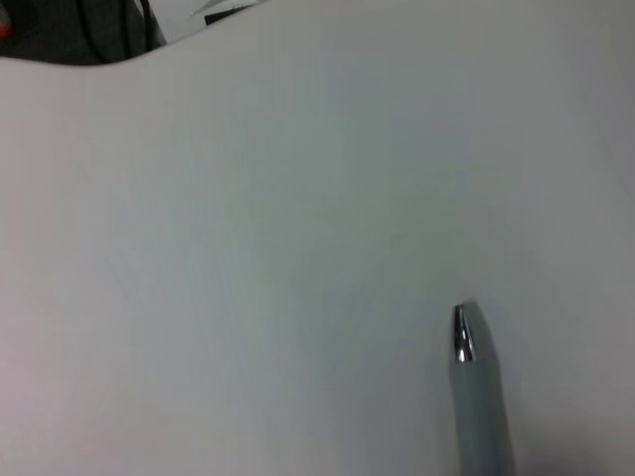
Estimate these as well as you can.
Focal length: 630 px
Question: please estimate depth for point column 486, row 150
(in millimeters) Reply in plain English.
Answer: Maybe 198 mm.

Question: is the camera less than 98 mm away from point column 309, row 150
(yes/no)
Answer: no

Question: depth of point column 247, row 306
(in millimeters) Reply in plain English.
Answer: That's 200 mm.

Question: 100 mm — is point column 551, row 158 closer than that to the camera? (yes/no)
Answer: no

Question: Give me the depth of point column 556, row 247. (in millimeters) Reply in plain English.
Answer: 196 mm.

